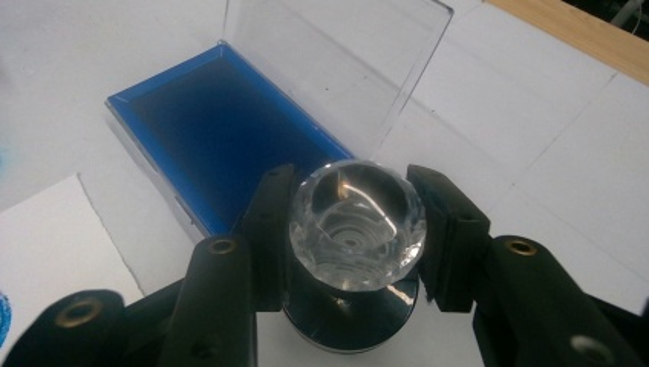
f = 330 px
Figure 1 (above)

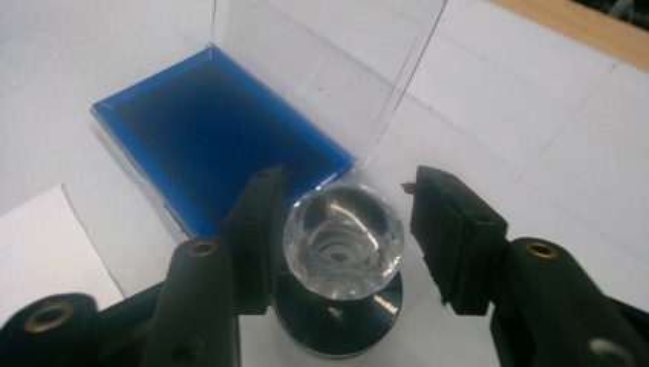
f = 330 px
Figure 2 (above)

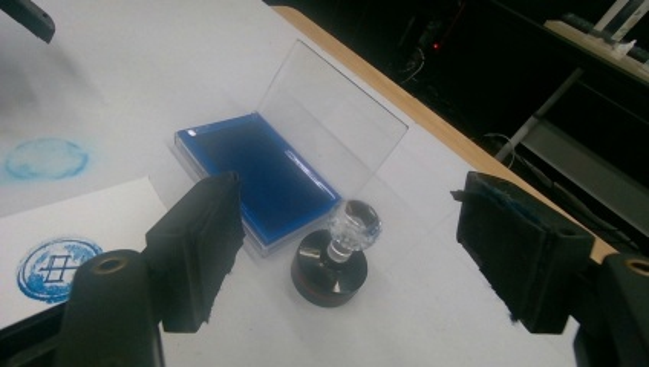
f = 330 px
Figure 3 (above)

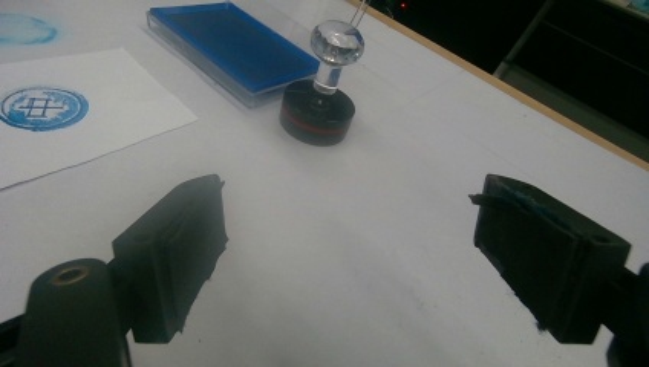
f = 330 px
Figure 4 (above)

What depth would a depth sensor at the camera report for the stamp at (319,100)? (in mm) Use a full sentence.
From the viewpoint of this photo, the stamp at (319,100) is 229mm away.

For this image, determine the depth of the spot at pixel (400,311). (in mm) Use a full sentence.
The distance between the lens and the spot at pixel (400,311) is 166mm.

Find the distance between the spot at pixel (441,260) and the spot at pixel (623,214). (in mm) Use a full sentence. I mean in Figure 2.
The Euclidean distance from the spot at pixel (441,260) to the spot at pixel (623,214) measures 161mm.

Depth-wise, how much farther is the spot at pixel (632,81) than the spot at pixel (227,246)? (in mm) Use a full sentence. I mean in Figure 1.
The range offset of the spot at pixel (632,81) beyond the spot at pixel (227,246) is 176mm.

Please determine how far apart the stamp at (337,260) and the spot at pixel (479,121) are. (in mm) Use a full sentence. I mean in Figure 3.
The Euclidean distance from the stamp at (337,260) to the spot at pixel (479,121) measures 1813mm.

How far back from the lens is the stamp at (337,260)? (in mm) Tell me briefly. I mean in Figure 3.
The camera is separated from the stamp at (337,260) by 224mm.

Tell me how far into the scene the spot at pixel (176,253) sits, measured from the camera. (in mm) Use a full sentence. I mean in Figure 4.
Relative to the camera, the spot at pixel (176,253) sits at a depth of 68mm.

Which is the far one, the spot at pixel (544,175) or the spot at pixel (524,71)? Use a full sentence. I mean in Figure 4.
When the spot at pixel (544,175) and the spot at pixel (524,71) are compared by camera distance, the farther is the spot at pixel (524,71).

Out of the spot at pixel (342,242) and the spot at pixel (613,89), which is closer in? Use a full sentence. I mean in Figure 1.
Comparing how far the spot at pixel (342,242) and the spot at pixel (613,89) are from the camera, the nearer is the spot at pixel (342,242).

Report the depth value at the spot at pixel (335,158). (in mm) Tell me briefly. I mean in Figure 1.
The scene depth at the spot at pixel (335,158) is 182mm.

